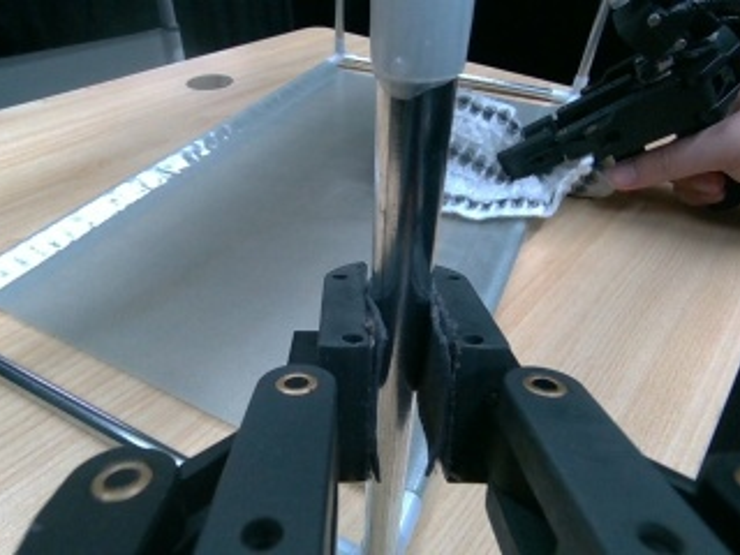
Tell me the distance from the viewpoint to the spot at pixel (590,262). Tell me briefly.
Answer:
It's roughly 31.1 centimetres from the lens.
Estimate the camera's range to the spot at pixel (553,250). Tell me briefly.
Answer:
Estimated at 31.8 centimetres.
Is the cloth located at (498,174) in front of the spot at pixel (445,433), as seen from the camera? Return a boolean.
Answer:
False
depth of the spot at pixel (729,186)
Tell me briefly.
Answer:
I'd say 31.9 centimetres.
